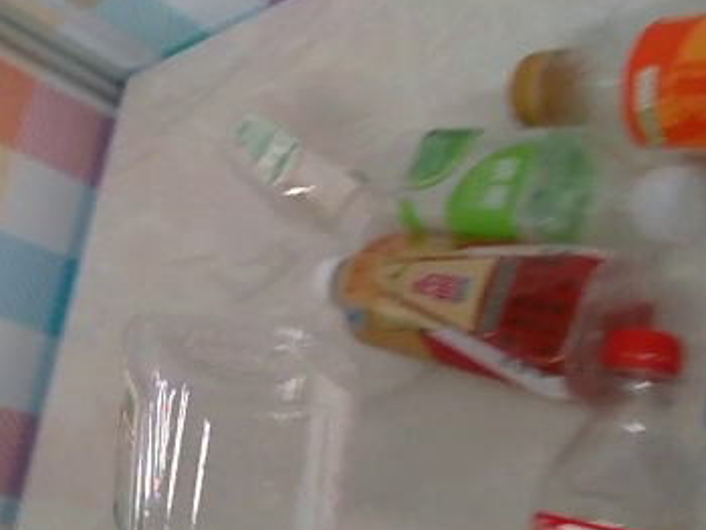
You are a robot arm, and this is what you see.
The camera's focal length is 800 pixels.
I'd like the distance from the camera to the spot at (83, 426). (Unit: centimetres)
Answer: 66.9 centimetres
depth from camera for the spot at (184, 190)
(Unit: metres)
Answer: 0.688 metres
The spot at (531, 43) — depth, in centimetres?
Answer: 48.5 centimetres
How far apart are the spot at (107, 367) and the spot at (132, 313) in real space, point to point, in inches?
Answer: 2.1 inches
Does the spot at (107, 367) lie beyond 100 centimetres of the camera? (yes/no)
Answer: No
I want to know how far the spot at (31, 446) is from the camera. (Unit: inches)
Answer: 30.6 inches
